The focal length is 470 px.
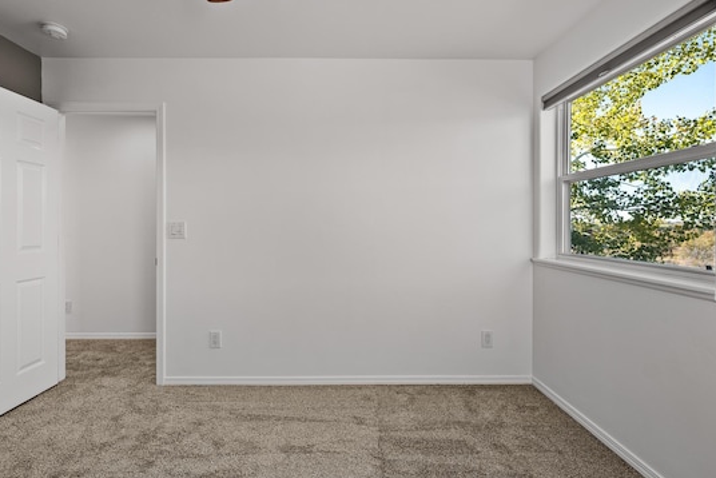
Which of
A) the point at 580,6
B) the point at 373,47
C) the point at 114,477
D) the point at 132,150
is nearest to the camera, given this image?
the point at 114,477

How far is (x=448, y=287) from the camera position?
3.38 meters

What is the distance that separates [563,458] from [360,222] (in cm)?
186

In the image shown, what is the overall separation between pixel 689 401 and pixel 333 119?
101 inches

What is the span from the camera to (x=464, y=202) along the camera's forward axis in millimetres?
3362

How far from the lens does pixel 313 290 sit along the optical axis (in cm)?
336

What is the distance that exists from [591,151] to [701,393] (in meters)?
1.49

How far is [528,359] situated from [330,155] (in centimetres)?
205

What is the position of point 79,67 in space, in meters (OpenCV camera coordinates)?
(-1.99, -1.23, 3.25)

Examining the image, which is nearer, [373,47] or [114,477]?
[114,477]

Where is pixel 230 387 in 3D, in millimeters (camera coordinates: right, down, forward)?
(-903, 1049, 3274)

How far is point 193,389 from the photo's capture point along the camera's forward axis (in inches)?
127

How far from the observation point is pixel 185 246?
331cm

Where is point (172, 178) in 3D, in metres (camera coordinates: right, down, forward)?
(-1.33, -0.44, 3.28)

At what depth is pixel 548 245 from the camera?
329cm

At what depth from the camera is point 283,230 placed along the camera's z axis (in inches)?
131

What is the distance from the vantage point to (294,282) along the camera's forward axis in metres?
3.35

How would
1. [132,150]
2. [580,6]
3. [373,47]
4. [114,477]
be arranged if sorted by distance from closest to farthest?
[114,477] < [580,6] < [373,47] < [132,150]

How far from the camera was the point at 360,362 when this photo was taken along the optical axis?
337cm

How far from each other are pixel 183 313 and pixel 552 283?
2545 millimetres

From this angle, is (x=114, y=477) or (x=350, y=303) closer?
(x=114, y=477)

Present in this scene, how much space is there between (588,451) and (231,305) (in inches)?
92.4
